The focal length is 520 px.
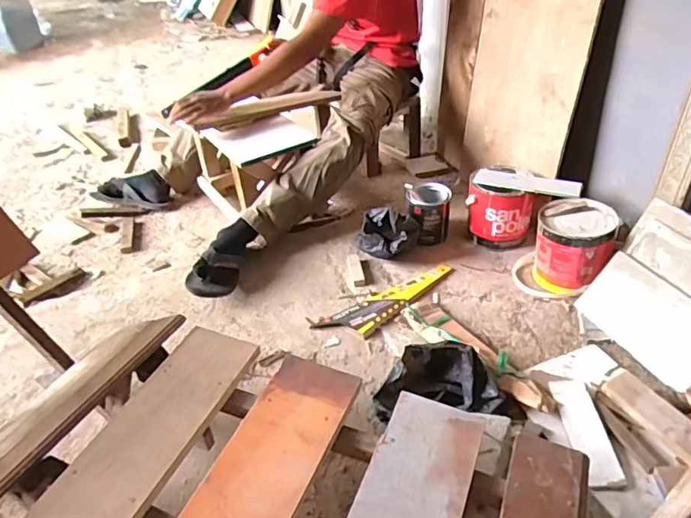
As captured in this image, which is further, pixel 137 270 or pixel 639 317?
pixel 137 270

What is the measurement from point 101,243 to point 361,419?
104.4cm

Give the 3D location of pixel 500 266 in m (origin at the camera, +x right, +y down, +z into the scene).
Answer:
(0.370, 0.018, 1.257)

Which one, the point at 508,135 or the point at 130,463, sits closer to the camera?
the point at 130,463

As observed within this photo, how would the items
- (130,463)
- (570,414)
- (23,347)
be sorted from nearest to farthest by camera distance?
(130,463)
(570,414)
(23,347)

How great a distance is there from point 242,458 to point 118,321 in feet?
2.33

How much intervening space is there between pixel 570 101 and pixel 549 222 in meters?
0.28

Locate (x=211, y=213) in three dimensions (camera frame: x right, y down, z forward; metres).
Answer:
(-0.420, -0.143, 1.631)

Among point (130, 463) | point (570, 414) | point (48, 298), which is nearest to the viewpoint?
point (130, 463)

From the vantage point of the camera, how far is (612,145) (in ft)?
3.93

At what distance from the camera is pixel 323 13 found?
1.38 metres

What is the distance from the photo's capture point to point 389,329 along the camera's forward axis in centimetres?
110.2

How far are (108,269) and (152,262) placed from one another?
12.6 centimetres

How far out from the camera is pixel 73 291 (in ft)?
4.38

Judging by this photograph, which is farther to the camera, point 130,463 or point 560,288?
point 560,288

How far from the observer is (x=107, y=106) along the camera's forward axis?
2492 mm

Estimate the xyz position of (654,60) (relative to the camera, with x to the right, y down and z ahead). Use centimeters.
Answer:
(61.0, -39.1, 104.5)

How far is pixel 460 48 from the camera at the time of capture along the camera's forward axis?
1576mm

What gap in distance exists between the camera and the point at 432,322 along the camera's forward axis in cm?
109.6

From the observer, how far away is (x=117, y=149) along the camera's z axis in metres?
2.15

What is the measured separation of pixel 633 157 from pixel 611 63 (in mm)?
208

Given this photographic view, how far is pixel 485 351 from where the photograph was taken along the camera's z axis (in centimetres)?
98.4

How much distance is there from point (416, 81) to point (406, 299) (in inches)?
33.10
